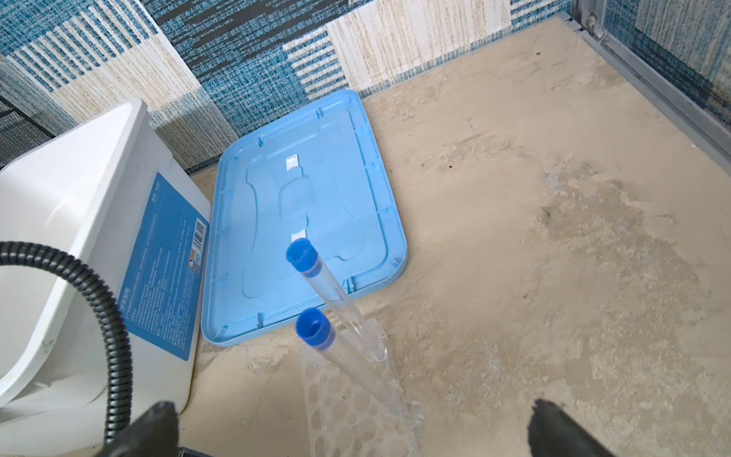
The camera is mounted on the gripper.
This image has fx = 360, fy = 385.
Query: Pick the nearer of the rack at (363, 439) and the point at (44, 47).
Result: Looks like the rack at (363, 439).
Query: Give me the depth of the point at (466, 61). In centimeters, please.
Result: 51.9 centimeters.
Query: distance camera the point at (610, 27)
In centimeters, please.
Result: 51.2 centimeters from the camera.
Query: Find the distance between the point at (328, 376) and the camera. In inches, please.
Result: Its depth is about 13.3 inches.
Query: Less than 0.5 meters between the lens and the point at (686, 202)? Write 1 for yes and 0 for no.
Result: 1
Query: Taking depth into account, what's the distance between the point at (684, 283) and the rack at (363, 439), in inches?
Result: 10.7 inches or so.
